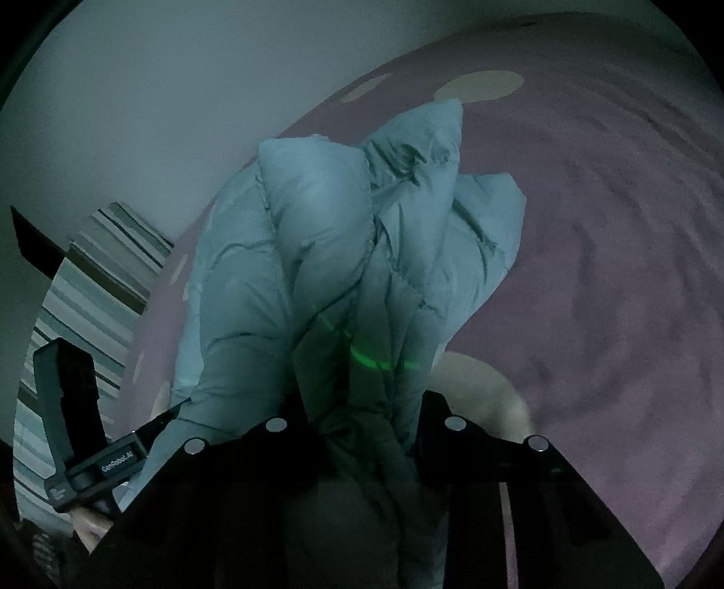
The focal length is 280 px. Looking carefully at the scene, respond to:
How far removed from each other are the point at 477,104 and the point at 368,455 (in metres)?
0.274

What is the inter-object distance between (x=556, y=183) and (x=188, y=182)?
3.304ft

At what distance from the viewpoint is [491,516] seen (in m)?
0.043

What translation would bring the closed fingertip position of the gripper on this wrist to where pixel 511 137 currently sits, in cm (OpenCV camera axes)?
(10.3, -15.2, 1.8)

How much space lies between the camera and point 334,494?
0.078m

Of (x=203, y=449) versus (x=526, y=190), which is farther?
(x=526, y=190)

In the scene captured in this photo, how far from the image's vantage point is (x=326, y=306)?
0.338ft

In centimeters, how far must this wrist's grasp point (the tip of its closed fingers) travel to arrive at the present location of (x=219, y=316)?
8.2

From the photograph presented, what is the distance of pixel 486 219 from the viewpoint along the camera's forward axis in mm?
112

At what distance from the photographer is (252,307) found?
0.127 m

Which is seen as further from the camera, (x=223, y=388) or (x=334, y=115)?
(x=334, y=115)

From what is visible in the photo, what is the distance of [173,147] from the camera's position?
623 mm

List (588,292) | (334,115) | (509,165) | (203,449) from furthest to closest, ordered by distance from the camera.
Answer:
(334,115)
(509,165)
(588,292)
(203,449)

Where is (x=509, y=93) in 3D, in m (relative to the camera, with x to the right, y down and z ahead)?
(0.135, -0.193, 0.171)

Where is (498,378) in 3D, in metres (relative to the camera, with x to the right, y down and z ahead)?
(0.052, 0.029, 0.095)

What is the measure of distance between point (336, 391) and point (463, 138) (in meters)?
0.198

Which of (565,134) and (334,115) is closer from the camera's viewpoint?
(565,134)

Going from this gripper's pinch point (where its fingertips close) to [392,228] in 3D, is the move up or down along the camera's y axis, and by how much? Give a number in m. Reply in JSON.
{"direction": "up", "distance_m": 0.068}

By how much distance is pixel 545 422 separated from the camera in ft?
0.252

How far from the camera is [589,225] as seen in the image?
0.308 feet

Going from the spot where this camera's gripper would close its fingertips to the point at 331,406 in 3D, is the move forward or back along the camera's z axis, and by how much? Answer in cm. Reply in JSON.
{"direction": "back", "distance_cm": 3.7}

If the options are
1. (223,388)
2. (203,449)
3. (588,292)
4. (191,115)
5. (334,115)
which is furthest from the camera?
(191,115)

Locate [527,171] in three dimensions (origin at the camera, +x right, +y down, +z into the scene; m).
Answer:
(0.097, -0.078, 0.128)

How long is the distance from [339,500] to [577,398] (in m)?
0.092

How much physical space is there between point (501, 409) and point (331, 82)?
2.331 feet

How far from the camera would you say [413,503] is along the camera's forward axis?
0.073 m

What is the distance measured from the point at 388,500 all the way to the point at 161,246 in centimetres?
128.3
